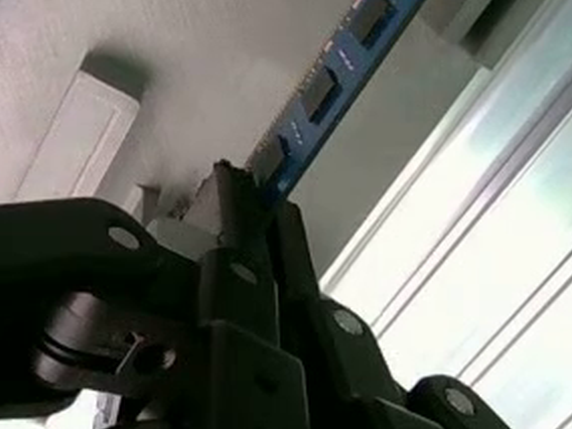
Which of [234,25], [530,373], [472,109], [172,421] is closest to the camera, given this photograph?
[172,421]

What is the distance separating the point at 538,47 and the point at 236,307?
0.142 meters

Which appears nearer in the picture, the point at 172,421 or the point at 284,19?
the point at 172,421

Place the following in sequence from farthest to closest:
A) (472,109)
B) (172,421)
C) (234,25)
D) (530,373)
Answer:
(530,373), (472,109), (234,25), (172,421)

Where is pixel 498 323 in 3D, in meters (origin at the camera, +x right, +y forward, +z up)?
(0.067, 0.260, -0.035)

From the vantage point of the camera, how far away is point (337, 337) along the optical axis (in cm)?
12.6

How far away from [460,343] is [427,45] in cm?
10.1

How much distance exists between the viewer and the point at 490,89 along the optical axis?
8.85 inches

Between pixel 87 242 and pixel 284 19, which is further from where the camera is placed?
pixel 284 19

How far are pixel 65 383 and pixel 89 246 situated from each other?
0.020 meters

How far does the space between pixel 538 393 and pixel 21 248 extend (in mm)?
219

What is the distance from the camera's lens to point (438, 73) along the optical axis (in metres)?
0.215

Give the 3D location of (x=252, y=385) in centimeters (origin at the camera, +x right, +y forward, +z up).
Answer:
(-0.4, 9.3, -2.0)

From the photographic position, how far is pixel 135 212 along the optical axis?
0.217 metres

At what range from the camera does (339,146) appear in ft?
0.723

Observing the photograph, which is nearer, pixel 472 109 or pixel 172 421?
pixel 172 421

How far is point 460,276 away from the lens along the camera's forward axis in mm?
251

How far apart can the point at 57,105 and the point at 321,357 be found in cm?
11.9

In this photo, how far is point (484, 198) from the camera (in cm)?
24.0

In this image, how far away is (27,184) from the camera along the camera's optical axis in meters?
0.208

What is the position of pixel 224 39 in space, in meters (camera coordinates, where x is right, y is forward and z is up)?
(-0.016, 0.205, 0.044)

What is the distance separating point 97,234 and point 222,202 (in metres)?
0.042

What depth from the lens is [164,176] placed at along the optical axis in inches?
8.64
